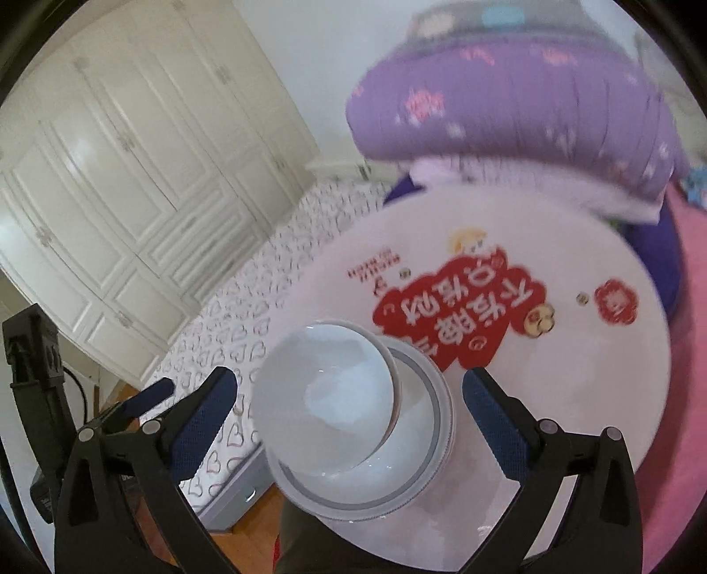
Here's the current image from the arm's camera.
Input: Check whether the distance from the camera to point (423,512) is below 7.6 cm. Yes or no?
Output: no
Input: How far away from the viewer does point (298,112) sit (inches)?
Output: Looks like 67.1 in.
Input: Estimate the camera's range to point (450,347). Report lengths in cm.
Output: Its depth is about 28.8 cm.
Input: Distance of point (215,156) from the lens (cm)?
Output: Roughly 145.4 cm from the viewpoint.
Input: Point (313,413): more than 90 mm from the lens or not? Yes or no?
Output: yes
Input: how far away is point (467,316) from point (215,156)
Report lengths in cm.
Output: Approximately 176.1 cm.
